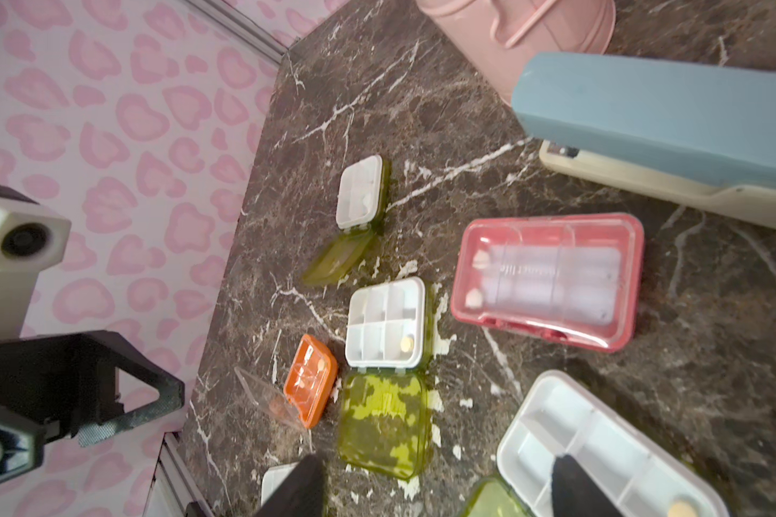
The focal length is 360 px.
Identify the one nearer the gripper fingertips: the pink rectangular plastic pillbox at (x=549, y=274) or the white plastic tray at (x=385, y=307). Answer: The pink rectangular plastic pillbox
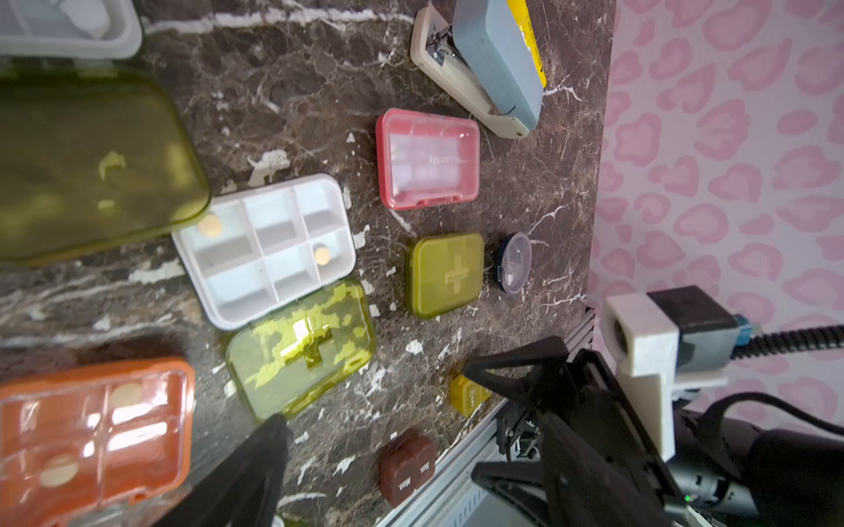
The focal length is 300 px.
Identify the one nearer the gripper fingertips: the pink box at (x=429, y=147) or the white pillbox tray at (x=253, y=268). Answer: The white pillbox tray
